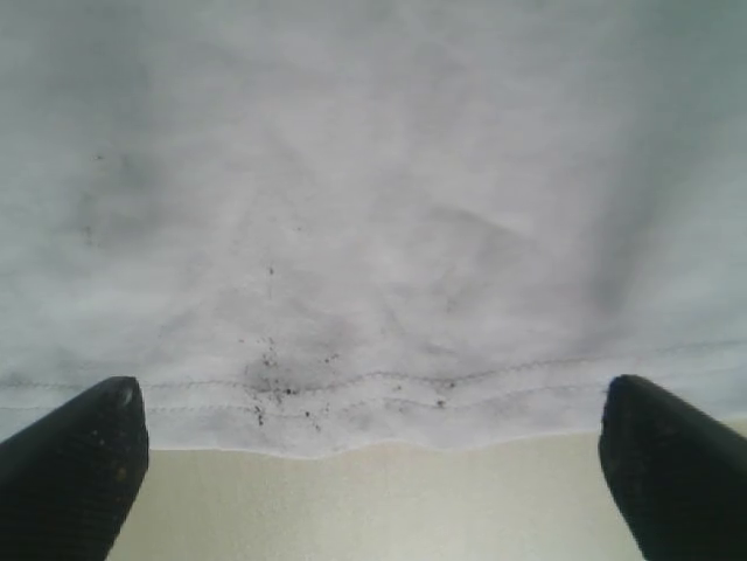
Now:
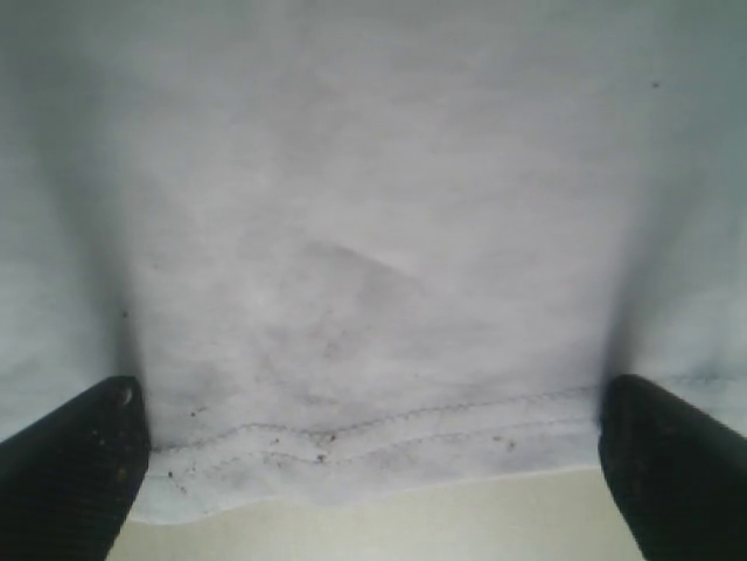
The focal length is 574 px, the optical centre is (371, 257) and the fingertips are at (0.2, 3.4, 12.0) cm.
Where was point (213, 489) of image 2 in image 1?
[343, 428]
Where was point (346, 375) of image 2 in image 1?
[464, 329]
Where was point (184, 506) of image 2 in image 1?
[318, 443]
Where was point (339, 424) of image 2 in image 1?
[457, 374]
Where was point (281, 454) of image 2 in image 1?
[403, 400]
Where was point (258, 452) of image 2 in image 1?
[381, 399]
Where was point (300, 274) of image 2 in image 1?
[424, 235]
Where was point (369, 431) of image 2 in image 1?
[485, 381]
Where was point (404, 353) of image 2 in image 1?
[517, 310]
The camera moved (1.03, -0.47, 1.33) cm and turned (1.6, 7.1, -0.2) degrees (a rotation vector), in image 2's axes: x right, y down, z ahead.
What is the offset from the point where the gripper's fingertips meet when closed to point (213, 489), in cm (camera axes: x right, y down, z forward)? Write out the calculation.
In image 1: (343, 428)
Lens distortion: small
With the camera's turn undone = (343, 428) rotated by (-1.6, -7.1, 0.2) degrees = (270, 448)
Shift in x = 270 - 213 = 57 px
Pixels from centre = 270 - 371 = -101 px
Depth = (focal length * move right - pixels from centre * move ahead) / shift = (574 * 1.03 - (-101) * 1.33) / 57 = (591.22 - (-134.33)) / 57 = 725.55 / 57 = 12.7 cm
Right of the camera = (x - centre x) * depth / focal length = (213 - 371) * 12.7 / 574 = -3.5 cm
Down from the camera = (y - centre y) * depth / focal length = (489 - 257) * 12.7 / 574 = 5.1 cm
Offset = (right, down, depth) - fingertips = (-3.5, 5.1, 12.7) - (0.2, 3.4, 12.0) = (-3.7, 1.7, 0.7) cm
Is that point where the fingertips would close? no
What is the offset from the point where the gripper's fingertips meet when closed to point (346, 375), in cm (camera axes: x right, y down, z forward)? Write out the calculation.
In image 1: (464, 329)
Lens distortion: small
With the camera's turn undone = (464, 329) rotated by (-1.6, -7.1, 0.2) degrees = (392, 345)
Shift in x = 392 - 346 = 46 px
Pixels from centre = 392 - 371 = 21 px
Depth = (focal length * move right - pixels from centre * move ahead) / shift = (574 * 1.03 - 21 * 1.33) / 46 = (591.22 - 27.93) / 46 = 563.29 / 46 = 12.2 cm
Right of the camera = (x - centre x) * depth / focal length = (346 - 371) * 12.2 / 574 = -0.5 cm
Down from the camera = (y - centre y) * depth / focal length = (375 - 257) * 12.2 / 574 = 2.5 cm
Offset = (right, down, depth) - fingertips = (-0.5, 2.5, 12.2) - (0.2, 3.4, 12.0) = (-0.7, -0.9, 0.2) cm
Is that point where the fingertips would close? yes
